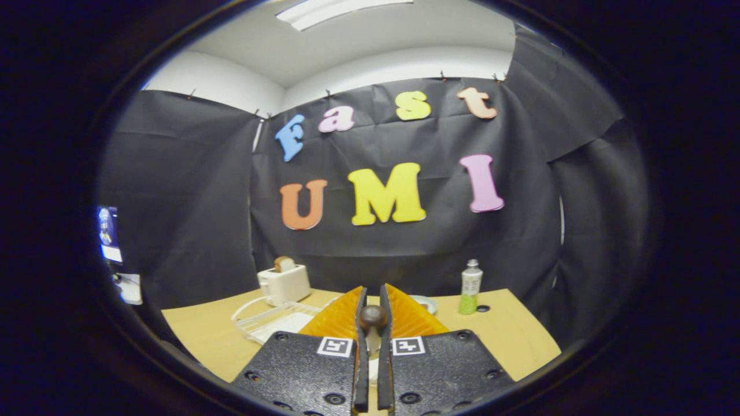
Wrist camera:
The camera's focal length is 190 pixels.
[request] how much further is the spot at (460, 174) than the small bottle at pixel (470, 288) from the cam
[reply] around 13.0 inches
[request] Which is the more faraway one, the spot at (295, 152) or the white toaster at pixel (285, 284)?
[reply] the spot at (295, 152)
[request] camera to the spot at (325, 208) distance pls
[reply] around 37.5 inches
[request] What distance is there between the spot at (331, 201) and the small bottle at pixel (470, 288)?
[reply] around 30.7 inches
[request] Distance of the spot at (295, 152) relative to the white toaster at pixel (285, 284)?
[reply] around 34.7 inches
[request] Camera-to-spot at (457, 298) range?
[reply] around 23.1 inches
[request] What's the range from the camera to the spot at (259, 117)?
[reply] around 45.2 inches
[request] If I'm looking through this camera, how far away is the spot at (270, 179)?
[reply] around 42.4 inches
